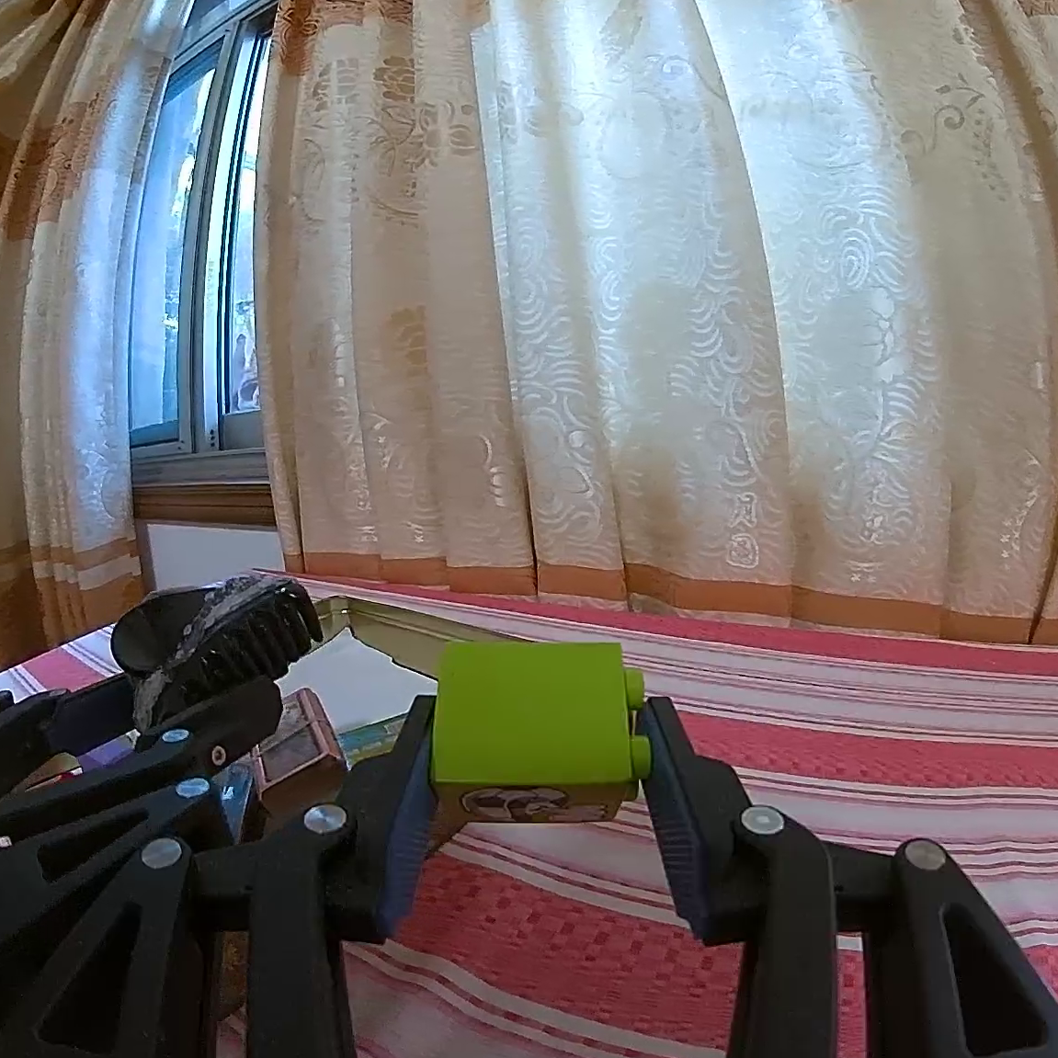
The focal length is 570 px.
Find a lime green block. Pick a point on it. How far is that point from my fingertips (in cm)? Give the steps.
Where the fingertips would meet: pixel (544, 720), depth ≈ 12.9 cm
Lime green block: pixel (524, 713), depth ≈ 10.6 cm
Ahead = object depth - fingertip depth = 10.6 - 12.9 = -2.3 cm
Right of the fingertips ≈ -0.4 cm
Down from the fingertips ≈ -0.8 cm
Straight-line distance = √(ahead² + right² + down²) = √((-2.3)² + (-0.4)² + (-0.8)²) = 2.5 cm
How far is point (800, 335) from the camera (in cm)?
41.2
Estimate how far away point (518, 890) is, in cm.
20.5
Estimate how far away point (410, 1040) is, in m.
0.131
